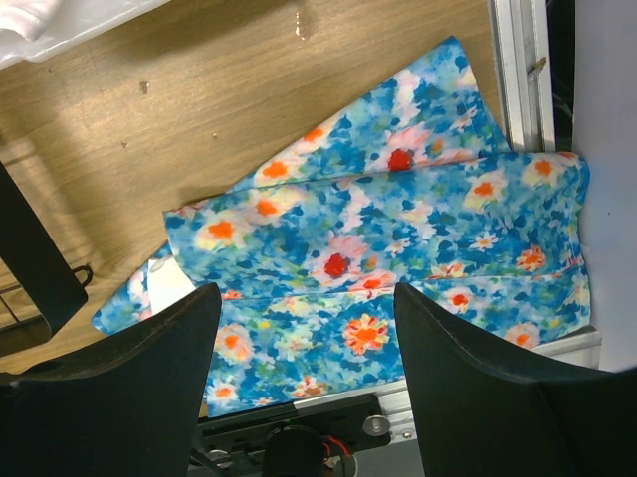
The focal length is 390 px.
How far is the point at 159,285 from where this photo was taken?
31.9 cm

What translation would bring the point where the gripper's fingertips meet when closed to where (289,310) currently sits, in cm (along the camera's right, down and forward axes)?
(-2.2, 4.1, 19.1)

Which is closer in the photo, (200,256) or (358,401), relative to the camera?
(200,256)

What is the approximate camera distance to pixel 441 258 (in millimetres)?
329

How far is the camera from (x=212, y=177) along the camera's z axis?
0.31m

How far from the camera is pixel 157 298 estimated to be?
32.7cm

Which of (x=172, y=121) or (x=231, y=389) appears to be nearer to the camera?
(x=172, y=121)

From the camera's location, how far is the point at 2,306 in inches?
13.91

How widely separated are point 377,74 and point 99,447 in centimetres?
27.2

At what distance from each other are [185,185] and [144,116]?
5.8 centimetres

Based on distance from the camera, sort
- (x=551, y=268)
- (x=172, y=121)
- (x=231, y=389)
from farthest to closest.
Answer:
(x=231, y=389) > (x=551, y=268) > (x=172, y=121)

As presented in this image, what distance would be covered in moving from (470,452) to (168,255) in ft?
0.93

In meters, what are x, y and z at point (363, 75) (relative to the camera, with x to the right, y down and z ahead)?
(0.030, -0.118, 0.277)

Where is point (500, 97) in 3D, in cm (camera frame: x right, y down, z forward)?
(13.4, -10.7, 29.1)

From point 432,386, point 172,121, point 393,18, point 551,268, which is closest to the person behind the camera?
point 432,386

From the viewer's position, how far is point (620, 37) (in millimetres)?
259

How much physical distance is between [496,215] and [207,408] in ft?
1.01

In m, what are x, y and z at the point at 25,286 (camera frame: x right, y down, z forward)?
(-0.209, 0.033, 0.272)

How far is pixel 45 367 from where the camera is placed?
0.247ft

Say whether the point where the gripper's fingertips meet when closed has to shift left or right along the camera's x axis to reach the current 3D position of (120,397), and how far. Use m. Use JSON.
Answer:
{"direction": "left", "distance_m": 0.033}

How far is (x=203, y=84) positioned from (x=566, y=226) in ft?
1.06

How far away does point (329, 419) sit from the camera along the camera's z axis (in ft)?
1.35

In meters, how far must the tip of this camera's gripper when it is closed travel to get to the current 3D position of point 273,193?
0.17

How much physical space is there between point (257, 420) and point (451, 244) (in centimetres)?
27.4

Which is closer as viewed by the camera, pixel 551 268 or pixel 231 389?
pixel 551 268

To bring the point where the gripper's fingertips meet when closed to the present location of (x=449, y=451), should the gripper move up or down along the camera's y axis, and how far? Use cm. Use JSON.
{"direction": "down", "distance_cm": 2.7}

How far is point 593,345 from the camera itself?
0.37 meters
